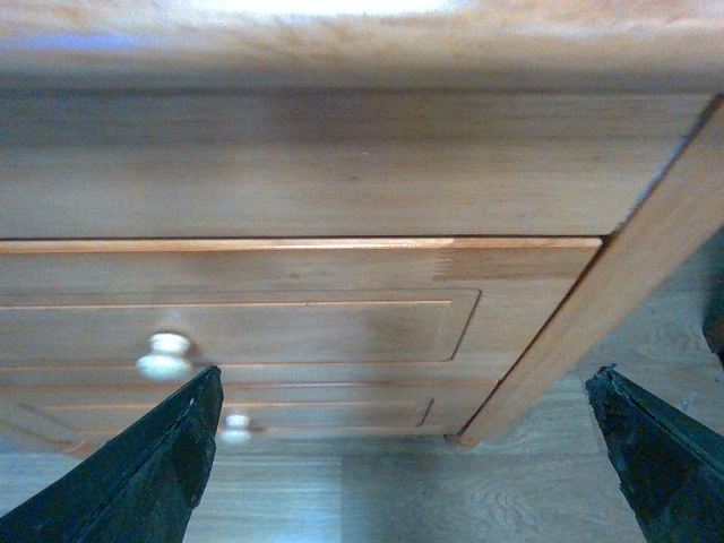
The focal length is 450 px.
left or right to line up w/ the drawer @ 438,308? For the drawer @ 438,308, it's right.
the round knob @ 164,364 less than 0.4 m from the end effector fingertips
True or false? true
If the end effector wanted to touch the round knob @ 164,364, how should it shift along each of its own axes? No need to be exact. It's 0.10 m to the left, 0.07 m down and 0.08 m forward in the gripper's frame.
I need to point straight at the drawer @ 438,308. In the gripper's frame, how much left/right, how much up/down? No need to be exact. To center the drawer @ 438,308 on the tool axis, the gripper moves 0.03 m to the right and 0.04 m down.
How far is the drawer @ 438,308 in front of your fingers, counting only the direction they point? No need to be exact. Close to 0.09 m.
